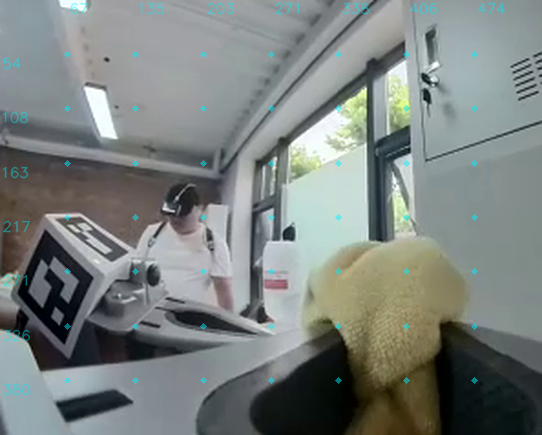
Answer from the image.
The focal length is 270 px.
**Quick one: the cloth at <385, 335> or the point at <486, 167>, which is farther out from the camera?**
Seen from the camera, of the point at <486, 167> and the cloth at <385, 335> the further one is the point at <486, 167>.

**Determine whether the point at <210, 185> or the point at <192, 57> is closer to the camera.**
Checking the point at <210, 185> against the point at <192, 57>, the one with less depth is the point at <192, 57>.

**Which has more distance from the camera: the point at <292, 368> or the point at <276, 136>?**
In this photo, of the point at <276, 136> and the point at <292, 368>, the more distant one is the point at <276, 136>.

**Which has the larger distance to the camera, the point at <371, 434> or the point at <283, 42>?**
Between the point at <283, 42> and the point at <371, 434>, the one that lies farther from the camera is the point at <283, 42>.

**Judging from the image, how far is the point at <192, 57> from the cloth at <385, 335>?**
Going straight from the point at <192, 57> to the cloth at <385, 335> covers 2.92 m.

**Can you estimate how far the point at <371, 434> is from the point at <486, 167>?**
The distance of the point at <486, 167> from the point at <371, 434> is about 0.35 m.

